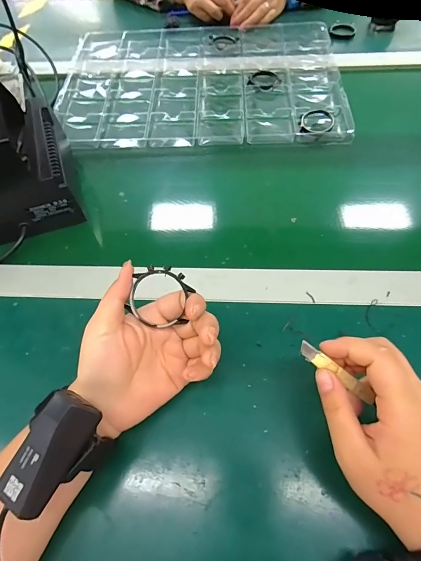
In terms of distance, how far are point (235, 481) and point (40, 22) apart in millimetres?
898

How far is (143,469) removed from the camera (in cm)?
27.4

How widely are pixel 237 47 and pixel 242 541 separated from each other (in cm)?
69.5

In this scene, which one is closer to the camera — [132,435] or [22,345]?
[132,435]

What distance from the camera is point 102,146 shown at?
497mm

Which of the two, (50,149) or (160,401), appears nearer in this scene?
(160,401)

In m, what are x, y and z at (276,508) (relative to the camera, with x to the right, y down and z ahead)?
(0.051, 0.176, 0.261)

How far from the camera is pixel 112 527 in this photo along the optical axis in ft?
0.846

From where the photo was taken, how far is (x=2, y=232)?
0.398 meters

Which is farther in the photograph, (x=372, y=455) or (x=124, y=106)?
(x=124, y=106)

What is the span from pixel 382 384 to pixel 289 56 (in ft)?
1.880

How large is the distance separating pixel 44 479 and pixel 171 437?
0.107m

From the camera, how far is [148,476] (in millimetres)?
272

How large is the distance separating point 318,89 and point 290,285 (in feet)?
1.207

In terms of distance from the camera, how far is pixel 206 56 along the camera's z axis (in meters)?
0.595

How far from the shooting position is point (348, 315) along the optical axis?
33.7 centimetres

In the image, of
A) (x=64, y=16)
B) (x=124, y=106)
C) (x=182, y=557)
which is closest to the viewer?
(x=182, y=557)

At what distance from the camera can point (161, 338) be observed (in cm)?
27.6

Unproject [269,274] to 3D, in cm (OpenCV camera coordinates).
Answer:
(6.3, -0.7, 35.9)

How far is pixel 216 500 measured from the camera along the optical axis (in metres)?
0.266

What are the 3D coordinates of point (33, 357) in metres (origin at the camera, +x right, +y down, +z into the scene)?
(-0.175, 0.076, 0.333)

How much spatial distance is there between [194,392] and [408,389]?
168mm

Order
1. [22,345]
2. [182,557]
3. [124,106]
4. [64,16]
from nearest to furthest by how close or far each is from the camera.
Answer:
[182,557]
[22,345]
[124,106]
[64,16]
